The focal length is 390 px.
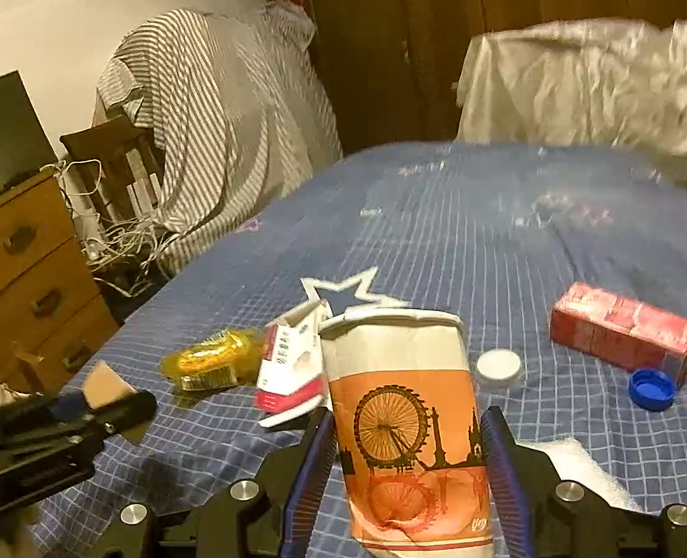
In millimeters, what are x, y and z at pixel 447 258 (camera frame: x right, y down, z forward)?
(122, -25, 450)

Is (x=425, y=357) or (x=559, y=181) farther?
(x=559, y=181)

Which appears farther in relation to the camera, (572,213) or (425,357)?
(572,213)

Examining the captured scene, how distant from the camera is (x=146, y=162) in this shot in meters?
1.37

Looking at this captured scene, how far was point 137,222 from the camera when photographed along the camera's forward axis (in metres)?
1.24

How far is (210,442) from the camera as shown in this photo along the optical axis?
262 millimetres

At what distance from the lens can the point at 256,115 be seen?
1.47 meters

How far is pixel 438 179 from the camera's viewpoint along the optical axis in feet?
2.49

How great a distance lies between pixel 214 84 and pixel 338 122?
1.28m

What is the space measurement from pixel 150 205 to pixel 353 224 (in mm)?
1015

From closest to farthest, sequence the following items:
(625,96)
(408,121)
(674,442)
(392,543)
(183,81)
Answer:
1. (392,543)
2. (674,442)
3. (625,96)
4. (183,81)
5. (408,121)

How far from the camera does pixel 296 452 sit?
0.09 meters

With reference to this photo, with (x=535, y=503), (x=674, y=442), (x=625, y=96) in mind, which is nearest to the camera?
(x=535, y=503)

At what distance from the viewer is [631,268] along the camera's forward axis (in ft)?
1.14

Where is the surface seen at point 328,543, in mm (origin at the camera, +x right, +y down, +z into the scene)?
(-14, 141, 175)

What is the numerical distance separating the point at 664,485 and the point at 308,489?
0.703 feet

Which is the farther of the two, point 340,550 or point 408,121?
point 408,121

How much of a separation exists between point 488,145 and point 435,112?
895mm

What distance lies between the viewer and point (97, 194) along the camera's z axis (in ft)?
3.81

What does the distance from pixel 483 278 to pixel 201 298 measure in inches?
13.72

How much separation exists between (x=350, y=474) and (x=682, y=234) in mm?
564

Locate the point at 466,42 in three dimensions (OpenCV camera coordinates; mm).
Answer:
(522, -1142, 1535)

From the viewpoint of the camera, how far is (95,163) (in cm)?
114.4
